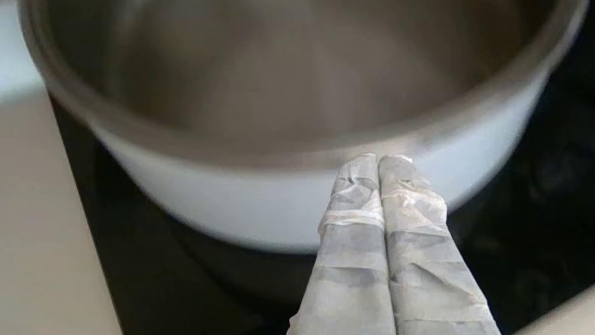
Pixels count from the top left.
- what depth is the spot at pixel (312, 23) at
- 15.9 in from the camera.
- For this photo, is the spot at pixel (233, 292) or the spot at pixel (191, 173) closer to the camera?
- The closer one is the spot at pixel (191, 173).
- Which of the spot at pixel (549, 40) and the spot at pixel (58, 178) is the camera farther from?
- The spot at pixel (58, 178) is more distant.
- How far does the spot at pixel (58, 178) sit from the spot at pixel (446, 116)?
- Around 10.6 in, point to point.
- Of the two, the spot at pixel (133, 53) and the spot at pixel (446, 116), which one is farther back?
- The spot at pixel (133, 53) is the farther one.
